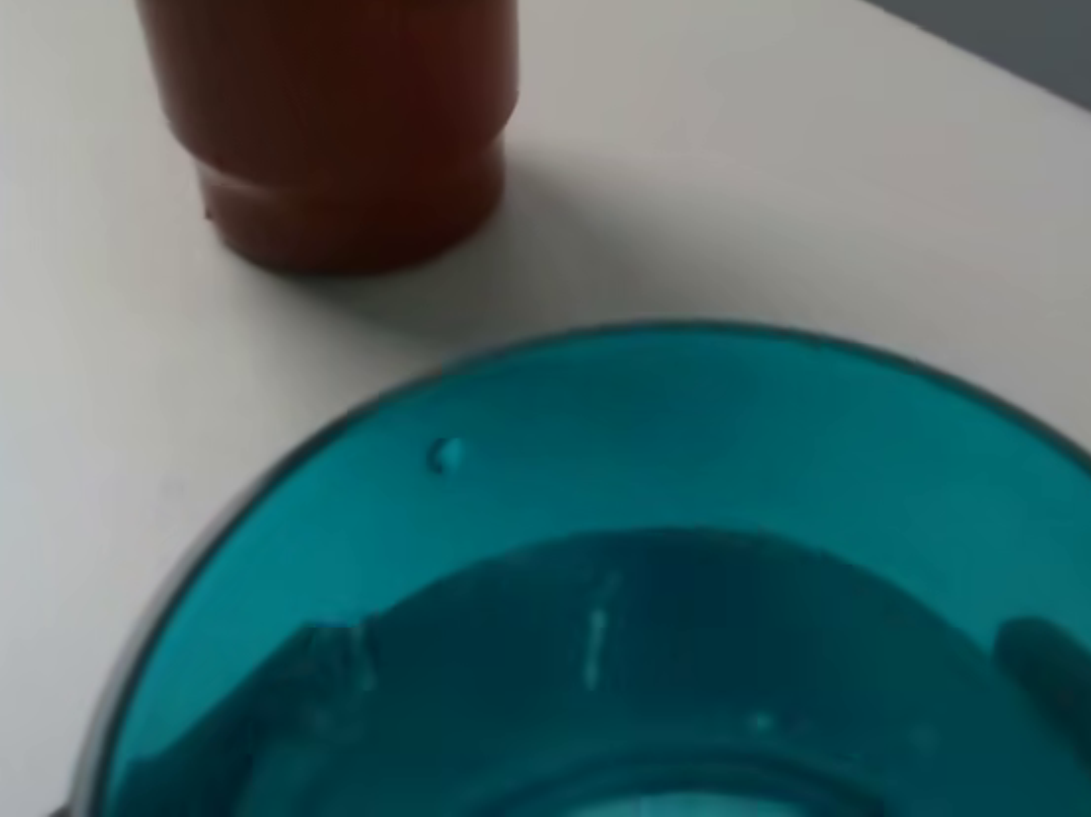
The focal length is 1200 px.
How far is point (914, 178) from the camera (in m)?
0.304
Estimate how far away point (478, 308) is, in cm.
26.1
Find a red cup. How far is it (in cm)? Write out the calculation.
Position in the image: (326, 68)
Opposite edges: (154, 72), (517, 72)
Size in pixels = 517 - 154 = 363 px
Real size ≈ 7.2 cm
Depth = focal length · real size / size in pixels = 1200 · 7.2 / 363 = 23.8 cm
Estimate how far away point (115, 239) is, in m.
0.270
